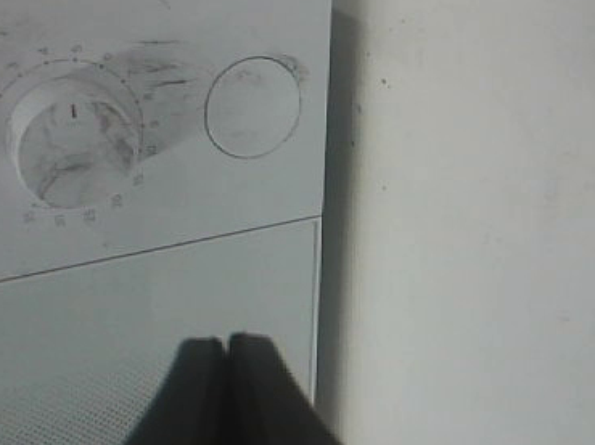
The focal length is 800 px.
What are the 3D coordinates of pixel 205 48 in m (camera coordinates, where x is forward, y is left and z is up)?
(0.252, 0.029, 0.055)

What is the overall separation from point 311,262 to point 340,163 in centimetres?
4.2

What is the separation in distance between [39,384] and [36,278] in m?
0.04

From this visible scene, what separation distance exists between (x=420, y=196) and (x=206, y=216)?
0.07 meters

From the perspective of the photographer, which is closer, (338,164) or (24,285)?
(24,285)

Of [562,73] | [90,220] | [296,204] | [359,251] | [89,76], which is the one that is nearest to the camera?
[562,73]

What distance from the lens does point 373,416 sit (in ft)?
1.09

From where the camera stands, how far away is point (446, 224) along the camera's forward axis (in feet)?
0.87

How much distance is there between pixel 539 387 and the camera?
0.786ft

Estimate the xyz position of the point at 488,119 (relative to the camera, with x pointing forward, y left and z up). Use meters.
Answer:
(0.237, -0.054, 0.030)

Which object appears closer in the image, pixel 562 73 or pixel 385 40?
pixel 562 73

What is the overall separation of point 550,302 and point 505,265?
0.02 meters

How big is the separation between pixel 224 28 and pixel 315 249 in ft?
0.31

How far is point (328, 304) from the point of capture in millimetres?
351

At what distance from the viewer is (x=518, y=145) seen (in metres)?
0.23

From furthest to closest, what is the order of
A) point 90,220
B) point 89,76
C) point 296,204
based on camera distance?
point 296,204
point 90,220
point 89,76

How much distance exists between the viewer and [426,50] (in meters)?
0.26

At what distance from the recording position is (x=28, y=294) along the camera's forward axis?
0.853 ft

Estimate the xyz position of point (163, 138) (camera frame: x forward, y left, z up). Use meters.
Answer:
(0.258, 0.044, 0.027)

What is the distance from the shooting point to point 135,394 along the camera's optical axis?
0.979ft

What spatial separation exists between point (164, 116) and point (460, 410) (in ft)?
0.45

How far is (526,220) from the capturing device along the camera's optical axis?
23.1 cm

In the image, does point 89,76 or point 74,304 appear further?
point 74,304
